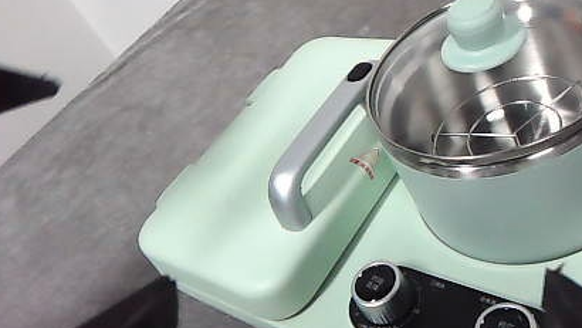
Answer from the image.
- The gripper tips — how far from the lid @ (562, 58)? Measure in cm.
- It's 29.5 centimeters.
